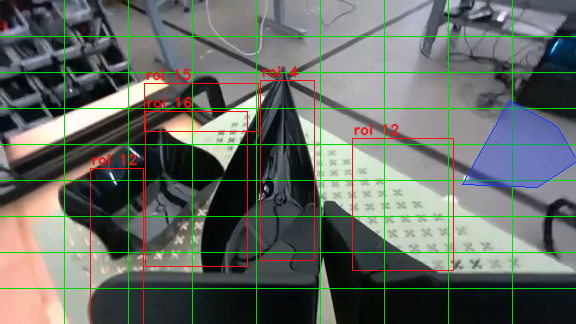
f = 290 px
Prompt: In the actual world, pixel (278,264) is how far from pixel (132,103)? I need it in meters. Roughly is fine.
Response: About 0.6 m.

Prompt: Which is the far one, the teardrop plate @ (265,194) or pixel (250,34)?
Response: Pixel (250,34).

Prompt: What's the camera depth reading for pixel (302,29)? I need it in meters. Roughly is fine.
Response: About 2.8 m.

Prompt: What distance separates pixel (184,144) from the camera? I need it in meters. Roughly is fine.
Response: About 0.2 m.

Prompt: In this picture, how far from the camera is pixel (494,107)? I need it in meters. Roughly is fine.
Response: About 1.9 m.

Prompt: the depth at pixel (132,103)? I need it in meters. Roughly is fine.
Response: About 0.6 m.

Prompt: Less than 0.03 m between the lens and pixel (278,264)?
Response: Nope.

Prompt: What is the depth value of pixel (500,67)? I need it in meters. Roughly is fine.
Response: About 2.1 m.

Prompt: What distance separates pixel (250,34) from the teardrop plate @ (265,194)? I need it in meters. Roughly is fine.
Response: About 3.1 m.

